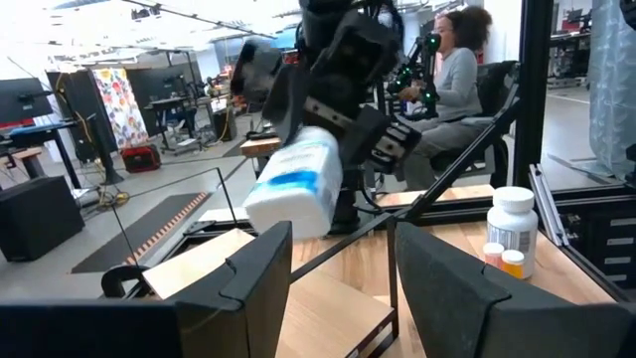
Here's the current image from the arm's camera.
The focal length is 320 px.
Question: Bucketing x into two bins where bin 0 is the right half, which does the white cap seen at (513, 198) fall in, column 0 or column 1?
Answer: Column 0

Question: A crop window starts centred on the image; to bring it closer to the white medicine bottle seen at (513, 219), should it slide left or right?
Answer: Right

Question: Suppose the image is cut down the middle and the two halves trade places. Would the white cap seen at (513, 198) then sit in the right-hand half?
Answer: No

